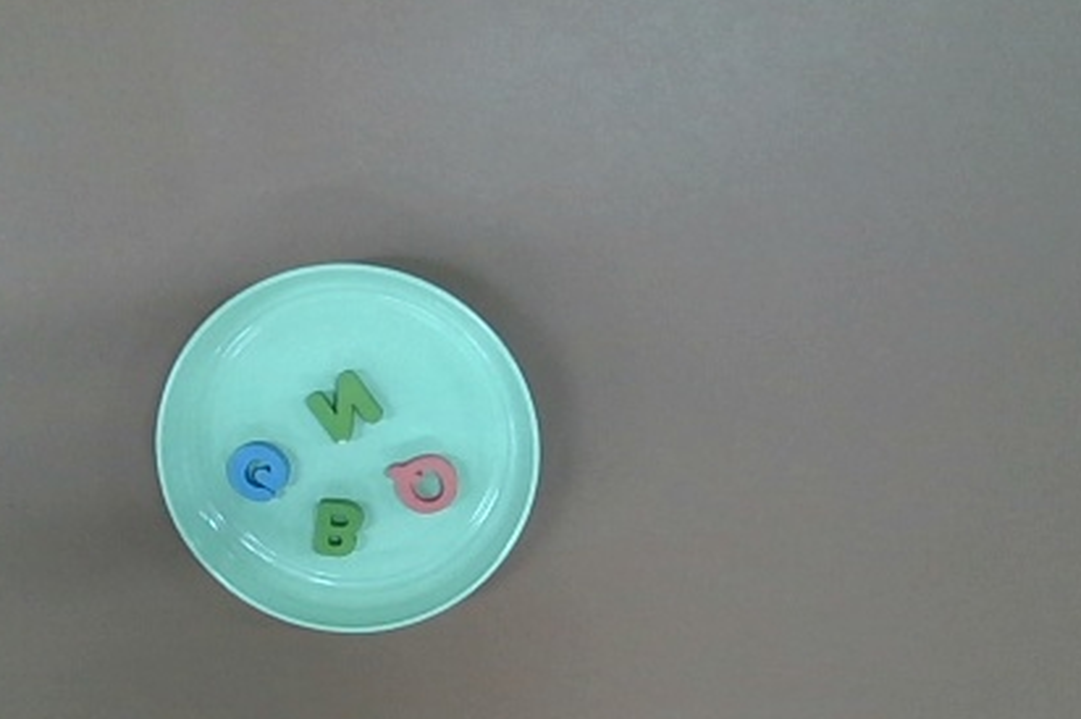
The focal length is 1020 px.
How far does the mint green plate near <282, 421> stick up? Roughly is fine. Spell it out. two centimetres
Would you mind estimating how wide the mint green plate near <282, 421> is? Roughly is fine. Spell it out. twenty centimetres
